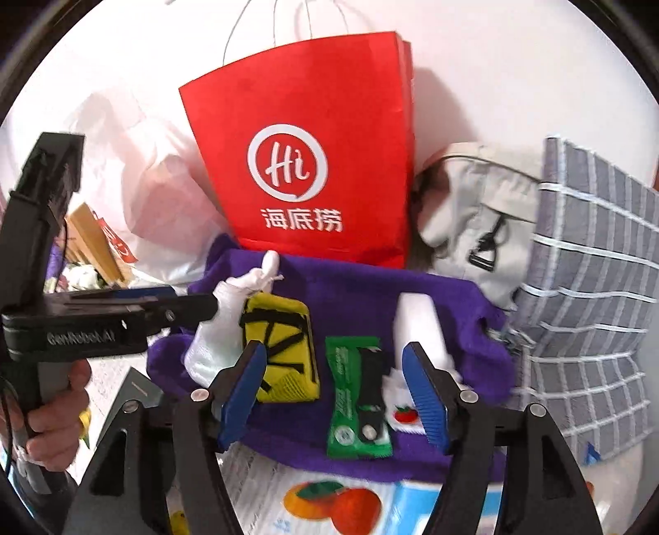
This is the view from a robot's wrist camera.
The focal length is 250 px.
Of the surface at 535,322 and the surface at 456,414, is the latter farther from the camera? No.
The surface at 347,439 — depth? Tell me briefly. Estimated at 18.7 cm.
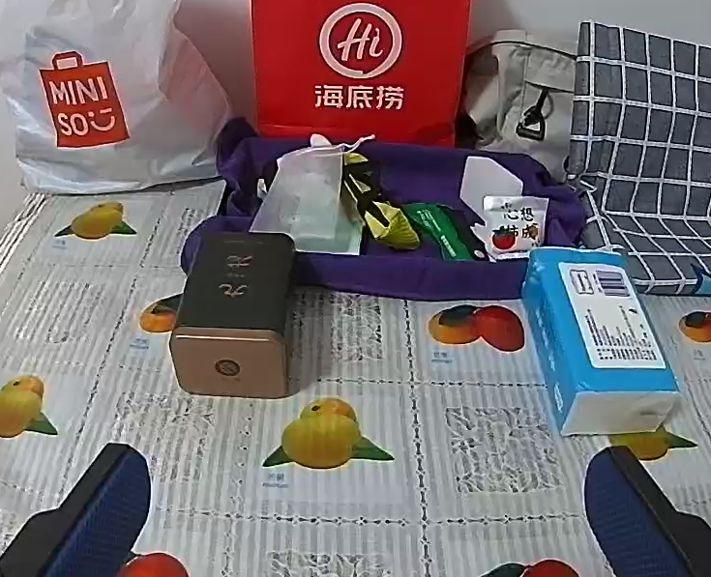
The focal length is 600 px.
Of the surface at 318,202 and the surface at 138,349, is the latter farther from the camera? No.
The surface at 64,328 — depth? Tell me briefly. Estimated at 47.4 cm.
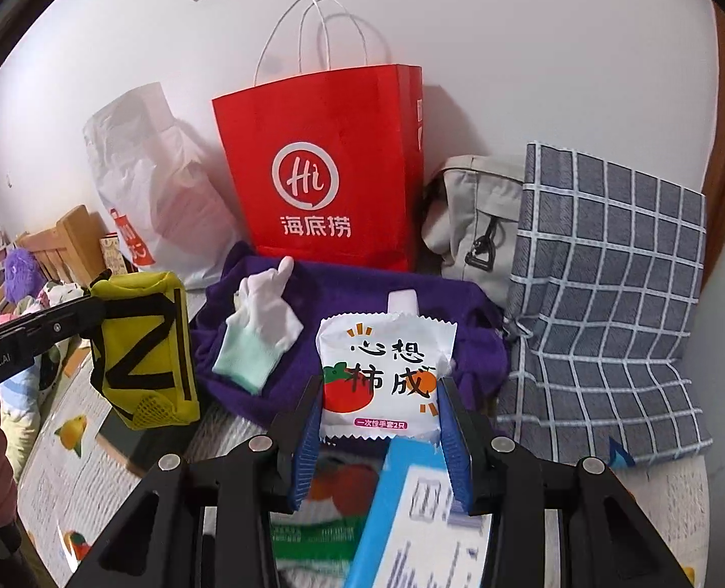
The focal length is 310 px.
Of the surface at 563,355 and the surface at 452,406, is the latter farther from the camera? No.
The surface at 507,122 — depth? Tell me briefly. Estimated at 33.4 cm.
